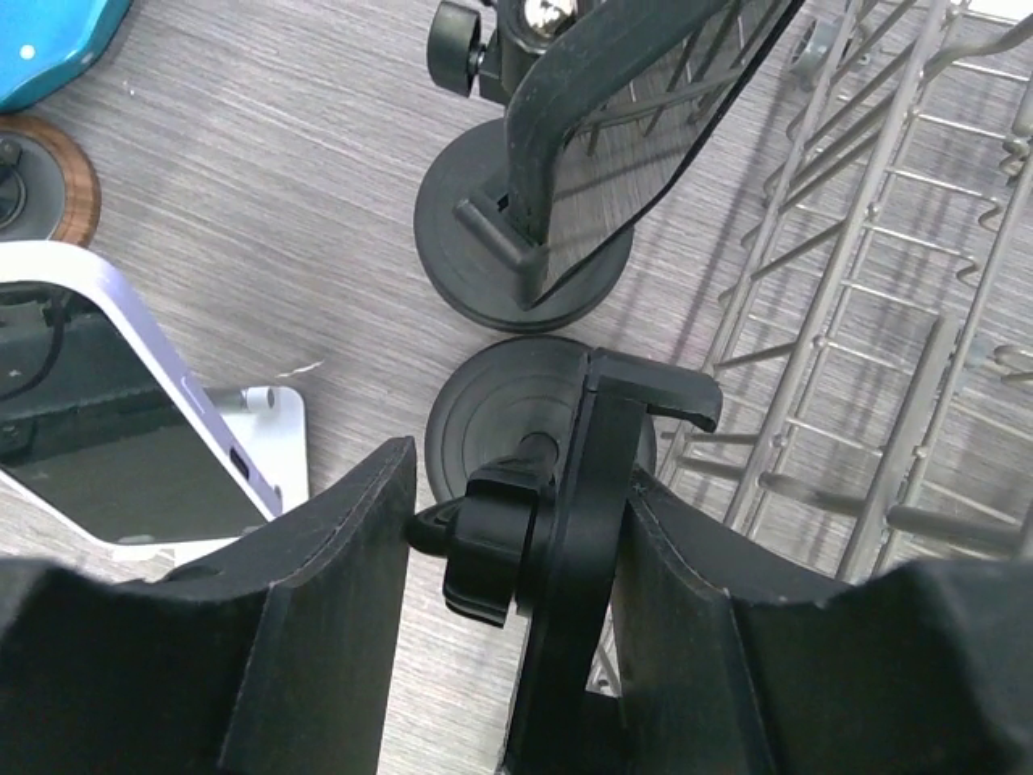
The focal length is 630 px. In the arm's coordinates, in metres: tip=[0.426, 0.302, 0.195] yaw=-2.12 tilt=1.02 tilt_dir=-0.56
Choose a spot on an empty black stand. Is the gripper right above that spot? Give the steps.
Empty black stand: pixel (564, 533)
Going straight down, the gripper lands at: (507, 463)
Gap right in the picture ≈ 0.010 m
Gap up in the picture ≈ -0.013 m
Picture right, in the arm's axes = (cos(yaw), sin(yaw)) = (cos(-2.12), sin(-2.12)) = (-0.522, -0.853)
Picture up, in the arm's axes = (-sin(yaw), cos(yaw)) = (0.853, -0.522)
Move = gap right × picture right + gap up × picture up = 0.010 × (-0.522, -0.853) + (-0.013) × (0.853, -0.522) = (-0.016, -0.002) m
Target = tip + move = (0.426, 0.302) + (-0.016, -0.002) = (0.410, 0.300) m
Length of the move = √((-0.016)² + (-0.002)²) = 0.016 m
Lined up (within 0.02 m)? 0.016 < 0.02, so yes
